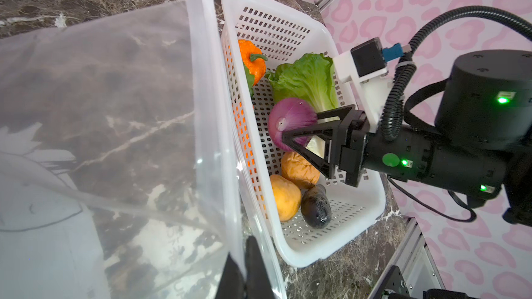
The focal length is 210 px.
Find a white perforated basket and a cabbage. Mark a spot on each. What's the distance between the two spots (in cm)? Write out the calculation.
White perforated basket: pixel (282, 31), depth ≈ 38.4 cm
Cabbage: pixel (303, 80), depth ≈ 33.8 cm
Gap in the image plane ≈ 9.8 cm
Depth gap = 38.4 - 33.8 = 4.6 cm
Total distance = sqrt(gap in the image plane^2 + depth gap^2) = sqrt(9.8^2 + 4.6^2) = 10.8 cm
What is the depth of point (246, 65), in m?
0.328
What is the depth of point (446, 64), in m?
0.536
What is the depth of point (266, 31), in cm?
36.9
